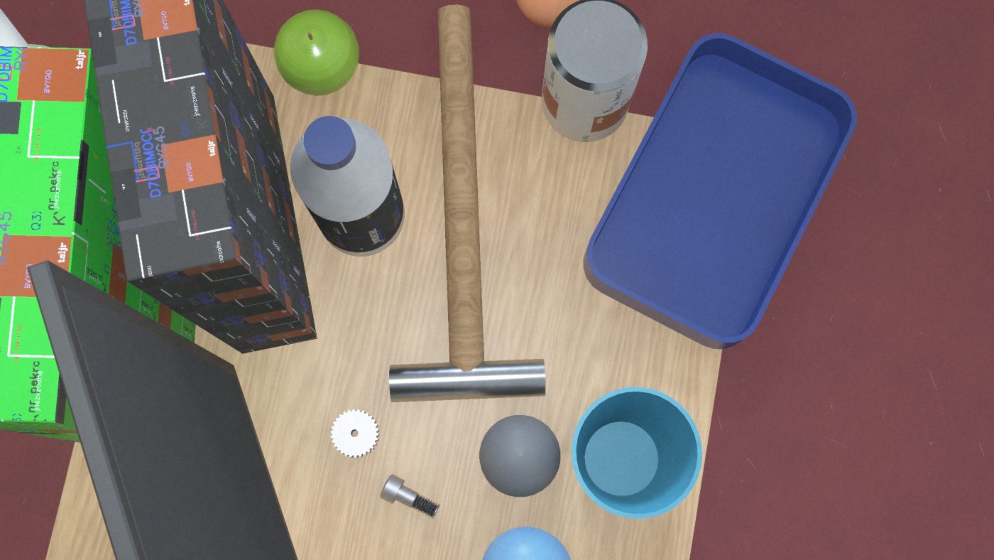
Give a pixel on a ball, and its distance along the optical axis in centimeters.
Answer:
[520,455], 83.6 centimeters

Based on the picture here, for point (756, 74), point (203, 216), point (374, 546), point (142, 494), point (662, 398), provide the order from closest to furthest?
1. point (142, 494)
2. point (203, 216)
3. point (662, 398)
4. point (374, 546)
5. point (756, 74)

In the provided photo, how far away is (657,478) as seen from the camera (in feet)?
2.87

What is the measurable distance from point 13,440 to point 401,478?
281 mm

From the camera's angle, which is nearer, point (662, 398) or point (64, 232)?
point (64, 232)

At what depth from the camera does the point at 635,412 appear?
859 mm

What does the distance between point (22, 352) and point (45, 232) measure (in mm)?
63

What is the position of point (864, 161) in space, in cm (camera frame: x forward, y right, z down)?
(93.4, 27.6, -8.9)

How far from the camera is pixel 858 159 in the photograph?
0.93 metres

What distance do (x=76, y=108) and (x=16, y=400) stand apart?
155 mm

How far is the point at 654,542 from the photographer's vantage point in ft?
2.89

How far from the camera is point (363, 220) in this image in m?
0.82

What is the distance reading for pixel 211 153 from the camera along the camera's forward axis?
630 mm

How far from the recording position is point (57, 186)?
2.126 ft

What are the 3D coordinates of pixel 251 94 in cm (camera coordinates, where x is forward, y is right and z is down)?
(81.1, -16.0, -12.1)

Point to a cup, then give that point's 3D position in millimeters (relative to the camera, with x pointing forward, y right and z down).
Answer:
(636,453), at (889, 100, 124)

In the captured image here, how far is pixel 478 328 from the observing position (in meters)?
0.89

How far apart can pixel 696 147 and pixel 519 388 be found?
0.23m

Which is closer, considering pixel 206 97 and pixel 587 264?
pixel 206 97
